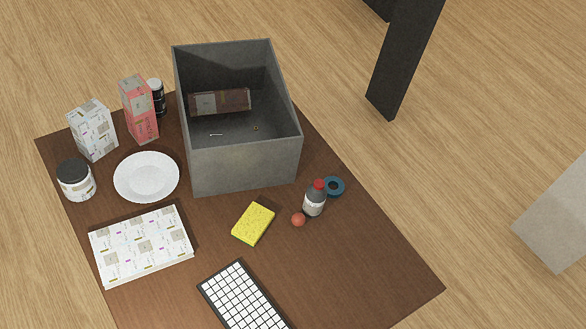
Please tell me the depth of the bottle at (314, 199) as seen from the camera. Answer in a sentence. The bottle at (314, 199) sits about 1.32 m away.
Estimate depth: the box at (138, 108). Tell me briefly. Depth: 1.36 m.
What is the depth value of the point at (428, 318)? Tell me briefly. Roughly 2.07 m from the viewpoint.
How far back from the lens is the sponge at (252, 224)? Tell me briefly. Looks like 1.34 m.
